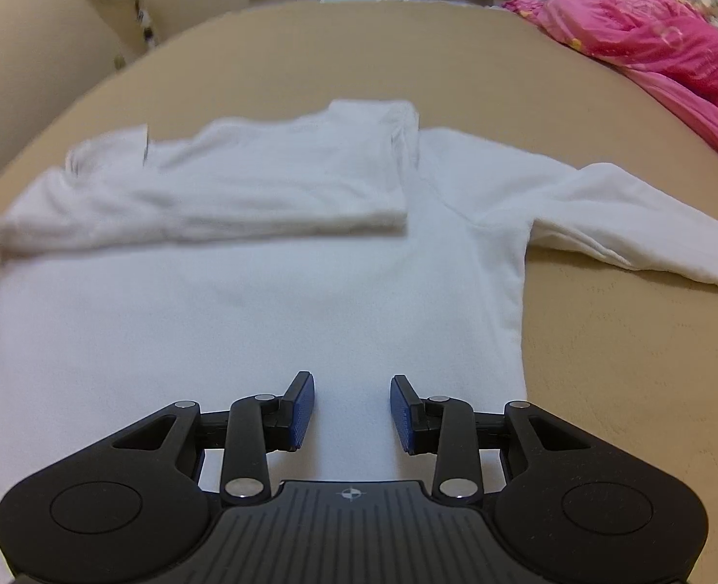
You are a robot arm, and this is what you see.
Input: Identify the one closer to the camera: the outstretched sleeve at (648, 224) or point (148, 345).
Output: Point (148, 345) is closer to the camera.
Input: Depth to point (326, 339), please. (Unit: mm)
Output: 200 millimetres, roughly.
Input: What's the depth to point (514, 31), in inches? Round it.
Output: Estimated at 29 inches.
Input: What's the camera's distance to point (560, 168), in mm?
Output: Around 292 millimetres.
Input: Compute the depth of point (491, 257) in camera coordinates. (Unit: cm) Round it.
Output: The depth is 22 centimetres.
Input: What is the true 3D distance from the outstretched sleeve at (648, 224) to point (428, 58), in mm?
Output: Looks like 457 millimetres.
